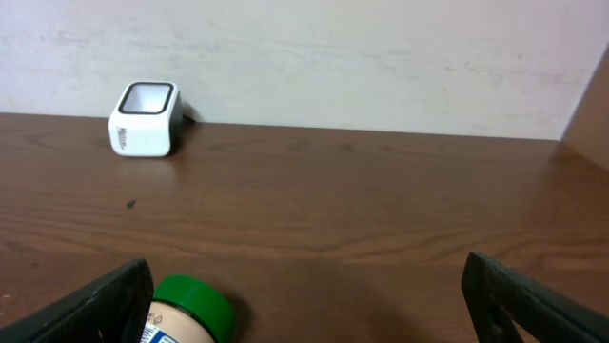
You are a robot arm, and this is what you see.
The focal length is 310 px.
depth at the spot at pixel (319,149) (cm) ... 53.3
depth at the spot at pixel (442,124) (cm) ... 60.2
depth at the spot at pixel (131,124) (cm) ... 44.3
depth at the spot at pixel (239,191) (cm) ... 41.4
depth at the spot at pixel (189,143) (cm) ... 52.6
